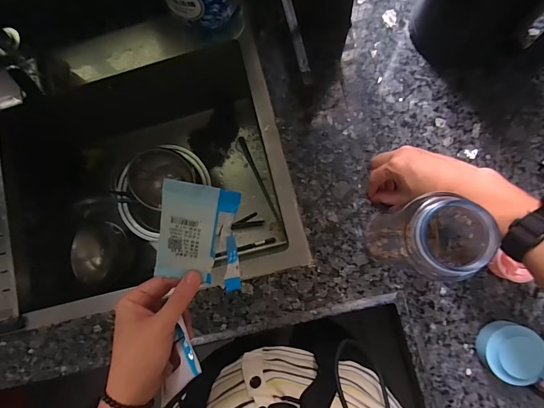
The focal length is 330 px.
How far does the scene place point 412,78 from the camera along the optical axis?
1.636 feet

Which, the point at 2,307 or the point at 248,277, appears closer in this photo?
the point at 248,277

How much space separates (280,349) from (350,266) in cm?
14.9

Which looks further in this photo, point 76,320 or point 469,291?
point 76,320

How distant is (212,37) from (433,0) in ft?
1.06

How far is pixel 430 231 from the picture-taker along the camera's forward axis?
465 mm

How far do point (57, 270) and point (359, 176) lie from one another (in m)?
0.64

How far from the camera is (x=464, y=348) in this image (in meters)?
0.46

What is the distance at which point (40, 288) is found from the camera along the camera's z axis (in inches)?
25.82

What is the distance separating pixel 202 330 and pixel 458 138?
462mm

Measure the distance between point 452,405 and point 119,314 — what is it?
43.8 centimetres

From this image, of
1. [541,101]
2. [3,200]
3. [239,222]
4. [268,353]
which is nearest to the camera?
[268,353]

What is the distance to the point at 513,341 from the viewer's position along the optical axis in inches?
16.48

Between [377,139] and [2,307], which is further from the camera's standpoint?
[2,307]

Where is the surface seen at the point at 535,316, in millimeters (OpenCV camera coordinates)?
(348, 149, 450)

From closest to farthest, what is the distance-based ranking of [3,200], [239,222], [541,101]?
[541,101] < [3,200] < [239,222]

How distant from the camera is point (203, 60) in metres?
0.66

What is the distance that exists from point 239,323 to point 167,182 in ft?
0.92

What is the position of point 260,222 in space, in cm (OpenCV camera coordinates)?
(-2.5, 3.9, 69.4)

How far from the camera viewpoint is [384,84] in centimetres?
50.1

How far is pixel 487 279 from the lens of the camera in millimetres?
460

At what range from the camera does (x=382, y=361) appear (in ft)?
3.44

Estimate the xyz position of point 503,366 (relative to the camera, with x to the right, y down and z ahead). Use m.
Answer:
(0.282, 0.199, 0.415)
